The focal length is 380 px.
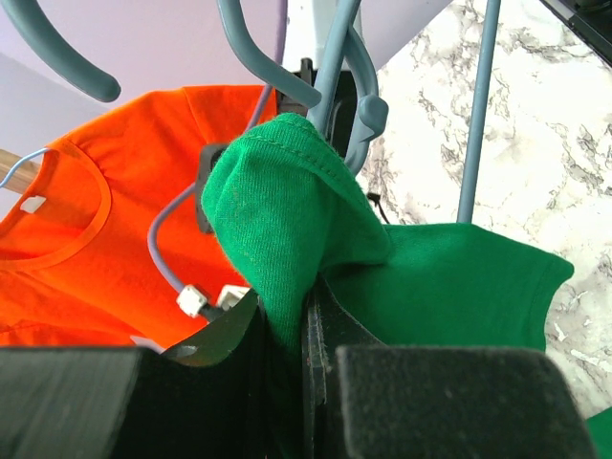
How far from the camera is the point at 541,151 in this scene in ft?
1.49

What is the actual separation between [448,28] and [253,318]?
2.442 ft

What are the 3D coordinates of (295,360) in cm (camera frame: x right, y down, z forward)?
(-0.4, 3.4, 10.1)

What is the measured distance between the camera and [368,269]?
0.14m

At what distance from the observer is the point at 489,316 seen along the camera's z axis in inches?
6.59

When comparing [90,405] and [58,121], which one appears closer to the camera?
[90,405]

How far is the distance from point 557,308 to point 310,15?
1.190 ft

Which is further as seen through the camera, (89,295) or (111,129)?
(89,295)

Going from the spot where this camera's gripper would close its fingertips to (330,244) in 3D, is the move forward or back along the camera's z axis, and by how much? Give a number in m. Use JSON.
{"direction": "back", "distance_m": 0.024}

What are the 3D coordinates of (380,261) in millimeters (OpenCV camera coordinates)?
(27, 10, 145)

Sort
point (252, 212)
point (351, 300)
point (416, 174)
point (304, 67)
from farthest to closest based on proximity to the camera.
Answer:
point (416, 174) > point (304, 67) > point (351, 300) > point (252, 212)

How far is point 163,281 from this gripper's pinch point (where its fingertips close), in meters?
0.42

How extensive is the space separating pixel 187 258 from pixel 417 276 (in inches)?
16.95

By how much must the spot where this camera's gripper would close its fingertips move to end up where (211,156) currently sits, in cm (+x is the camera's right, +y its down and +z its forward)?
(-6.6, -7.7, 13.2)

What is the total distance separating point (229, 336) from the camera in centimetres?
8.4

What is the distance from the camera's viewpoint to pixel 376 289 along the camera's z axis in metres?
0.14

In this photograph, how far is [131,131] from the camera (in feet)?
1.34

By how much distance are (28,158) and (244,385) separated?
1.472 feet

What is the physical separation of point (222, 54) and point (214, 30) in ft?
0.17

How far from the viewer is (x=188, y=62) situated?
784 mm

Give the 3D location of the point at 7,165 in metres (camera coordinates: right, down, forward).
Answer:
(-0.326, -0.074, 0.399)

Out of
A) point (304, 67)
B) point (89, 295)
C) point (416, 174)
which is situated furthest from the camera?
point (416, 174)

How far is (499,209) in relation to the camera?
46.8 cm

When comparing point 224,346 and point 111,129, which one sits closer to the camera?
point 224,346

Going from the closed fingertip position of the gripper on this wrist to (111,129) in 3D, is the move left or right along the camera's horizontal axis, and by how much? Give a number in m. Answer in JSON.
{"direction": "left", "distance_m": 0.207}

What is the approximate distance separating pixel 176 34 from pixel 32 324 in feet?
1.91

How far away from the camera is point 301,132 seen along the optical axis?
0.10m
